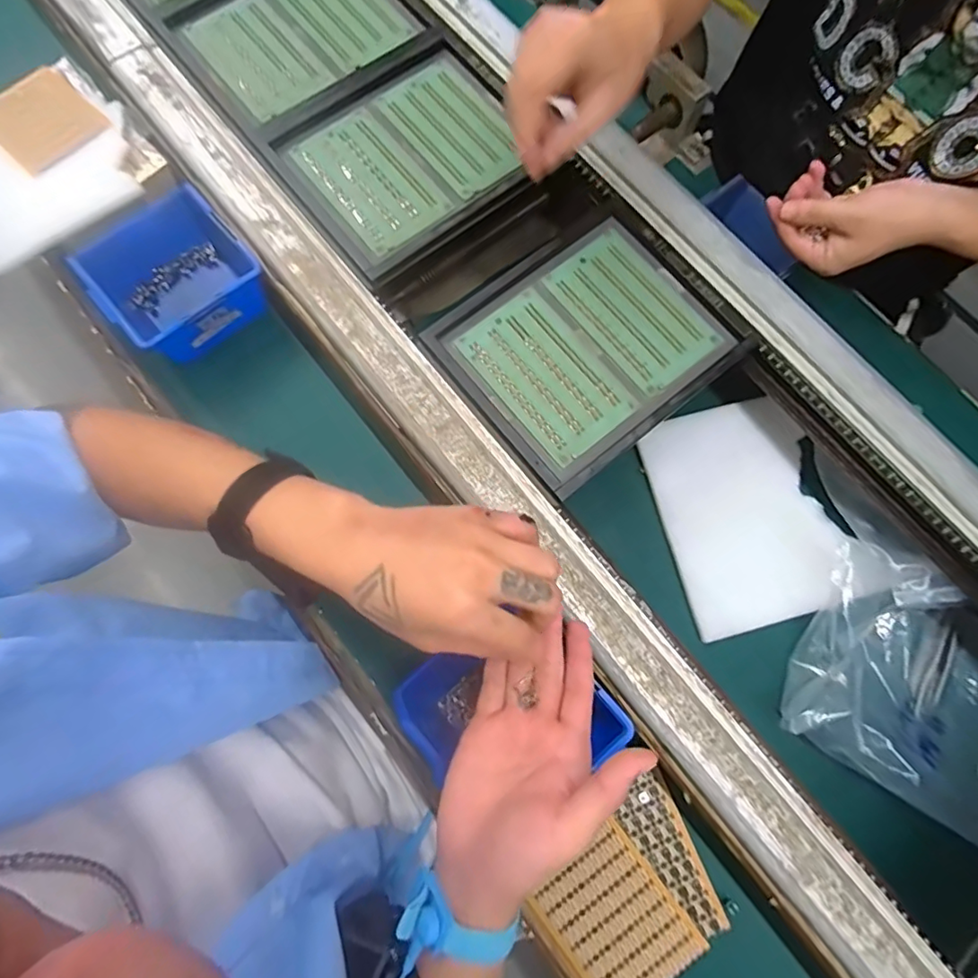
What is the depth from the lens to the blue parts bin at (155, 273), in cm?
48.4
